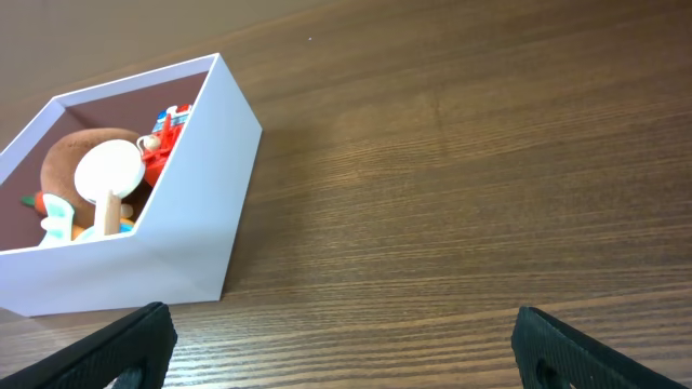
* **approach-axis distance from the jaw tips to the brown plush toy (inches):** 7.5
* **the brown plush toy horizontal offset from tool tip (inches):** 8.4 to the left
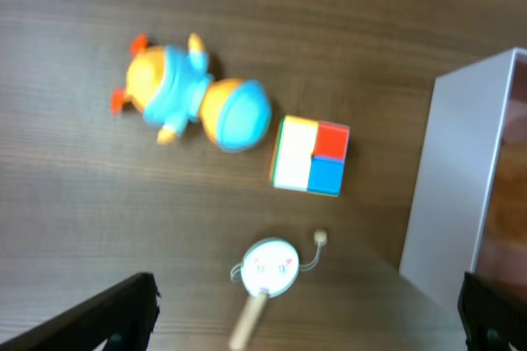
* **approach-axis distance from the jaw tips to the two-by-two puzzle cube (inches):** 5.8
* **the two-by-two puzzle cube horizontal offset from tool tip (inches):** 0.1 to the right
